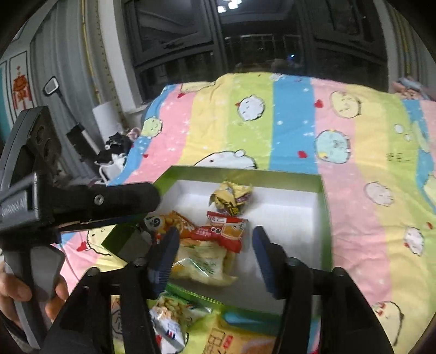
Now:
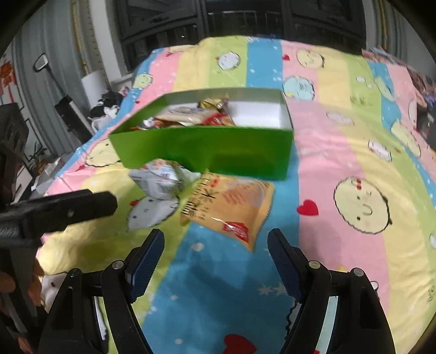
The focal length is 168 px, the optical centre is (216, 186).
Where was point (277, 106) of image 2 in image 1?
[313, 196]
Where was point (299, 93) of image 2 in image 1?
[333, 153]
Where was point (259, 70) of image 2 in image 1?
[287, 122]
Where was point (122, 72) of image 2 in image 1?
[136, 103]
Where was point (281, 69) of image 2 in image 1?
[313, 121]
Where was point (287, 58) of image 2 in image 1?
[320, 105]
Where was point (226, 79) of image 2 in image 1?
[249, 133]
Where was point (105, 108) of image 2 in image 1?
[113, 154]
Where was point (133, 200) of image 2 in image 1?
hidden
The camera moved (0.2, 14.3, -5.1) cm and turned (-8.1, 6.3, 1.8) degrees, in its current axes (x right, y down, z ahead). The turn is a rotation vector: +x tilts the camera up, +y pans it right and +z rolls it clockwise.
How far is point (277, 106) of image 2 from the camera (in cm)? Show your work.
Match in image 1: (313, 196)
Lens distortion: too large to triangulate
Estimated depth ≈ 31.0 cm
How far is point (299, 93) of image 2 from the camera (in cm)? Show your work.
Match in image 1: (333, 153)
Lens distortion: too large to triangulate
Estimated depth ≈ 42.0 cm
